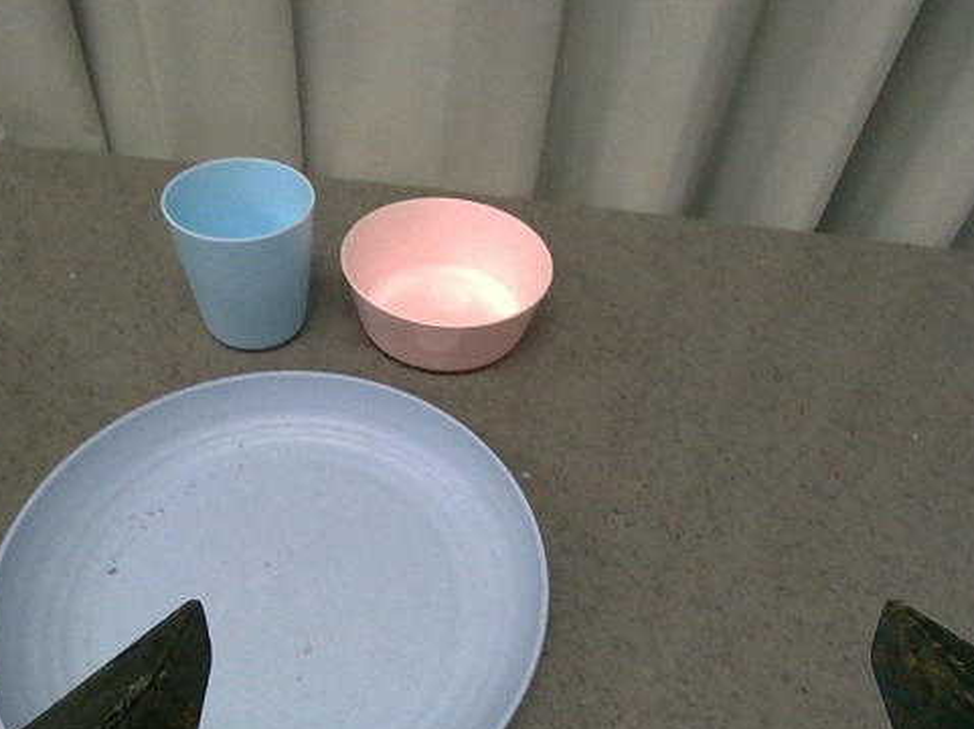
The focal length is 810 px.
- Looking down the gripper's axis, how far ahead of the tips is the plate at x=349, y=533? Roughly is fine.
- Still 22 cm.
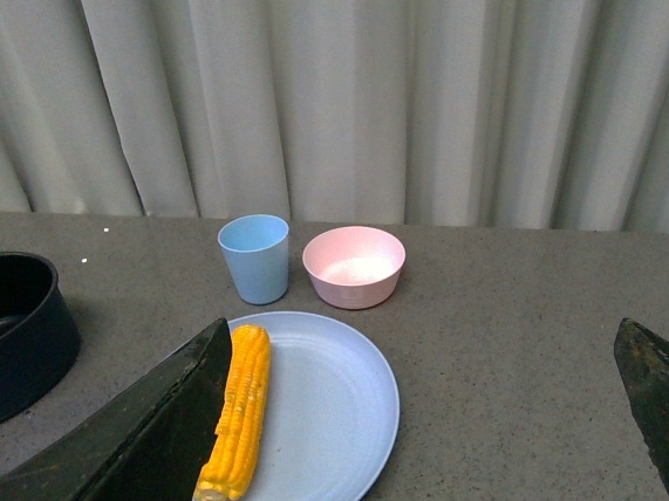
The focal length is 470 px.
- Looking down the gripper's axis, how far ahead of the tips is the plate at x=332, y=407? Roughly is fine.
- Still 20 cm.
